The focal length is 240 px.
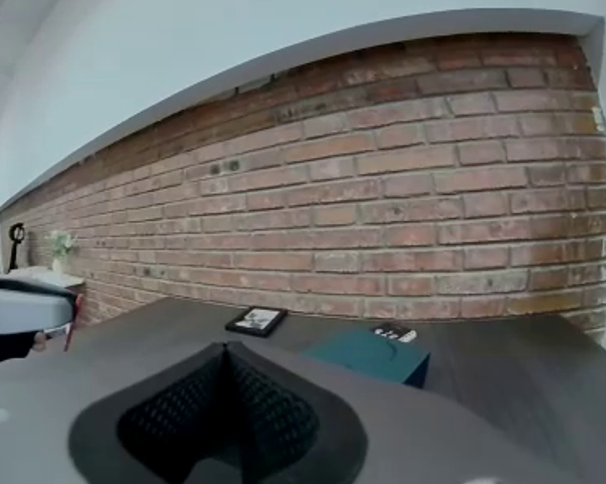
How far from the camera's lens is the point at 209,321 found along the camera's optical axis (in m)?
0.619

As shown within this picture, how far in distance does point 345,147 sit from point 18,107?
2856mm

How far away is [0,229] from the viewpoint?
1.849m

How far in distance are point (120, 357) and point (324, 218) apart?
587 mm

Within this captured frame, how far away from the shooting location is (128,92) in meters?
0.608

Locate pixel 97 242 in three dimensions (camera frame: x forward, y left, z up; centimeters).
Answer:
(93.4, 100.8, -2.0)

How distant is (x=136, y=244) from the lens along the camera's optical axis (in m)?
0.840

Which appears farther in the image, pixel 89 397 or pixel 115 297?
pixel 115 297

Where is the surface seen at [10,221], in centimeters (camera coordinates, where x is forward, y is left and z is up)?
(157.5, 344.1, 18.1)

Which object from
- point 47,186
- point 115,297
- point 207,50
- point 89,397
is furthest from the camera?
point 47,186

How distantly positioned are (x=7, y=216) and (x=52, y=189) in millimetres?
2083

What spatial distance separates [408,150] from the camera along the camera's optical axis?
56.0cm

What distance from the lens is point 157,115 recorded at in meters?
0.656

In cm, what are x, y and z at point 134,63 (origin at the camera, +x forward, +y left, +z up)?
(58.5, 54.6, 63.7)

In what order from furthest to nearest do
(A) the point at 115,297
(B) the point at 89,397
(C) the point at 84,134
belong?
(A) the point at 115,297 > (C) the point at 84,134 > (B) the point at 89,397

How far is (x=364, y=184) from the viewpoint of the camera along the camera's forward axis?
597 millimetres

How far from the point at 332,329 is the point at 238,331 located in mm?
223

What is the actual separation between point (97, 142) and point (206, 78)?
2.111ft

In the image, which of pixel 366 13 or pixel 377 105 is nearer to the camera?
pixel 366 13

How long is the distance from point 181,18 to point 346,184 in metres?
0.715

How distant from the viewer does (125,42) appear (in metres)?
0.588

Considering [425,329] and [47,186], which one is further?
[47,186]

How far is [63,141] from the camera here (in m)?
0.772
